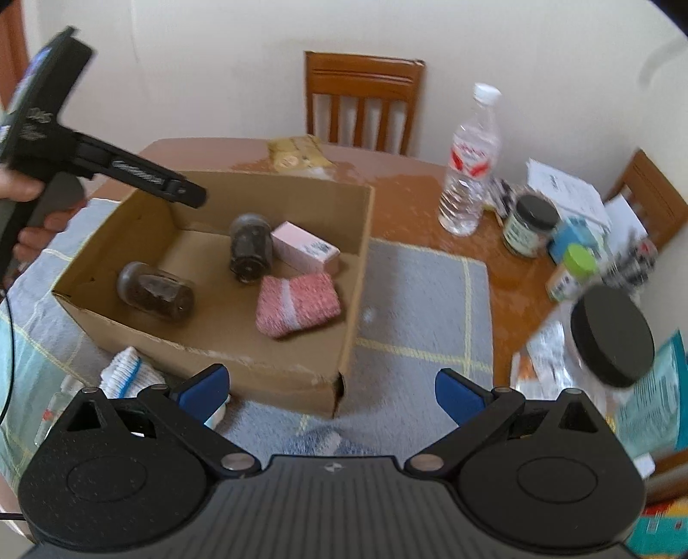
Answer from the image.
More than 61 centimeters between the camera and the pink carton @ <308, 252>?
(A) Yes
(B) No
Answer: (B)
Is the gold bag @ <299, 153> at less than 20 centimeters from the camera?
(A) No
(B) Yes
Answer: (A)
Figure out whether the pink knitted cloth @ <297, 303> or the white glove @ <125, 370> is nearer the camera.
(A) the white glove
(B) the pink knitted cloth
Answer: (A)
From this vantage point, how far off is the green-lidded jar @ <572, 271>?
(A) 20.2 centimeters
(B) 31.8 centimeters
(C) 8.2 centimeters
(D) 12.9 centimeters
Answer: (B)
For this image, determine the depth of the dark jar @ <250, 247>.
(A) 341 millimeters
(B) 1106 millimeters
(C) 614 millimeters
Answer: (A)
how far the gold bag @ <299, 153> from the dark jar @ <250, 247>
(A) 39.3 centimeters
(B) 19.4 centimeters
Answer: (B)
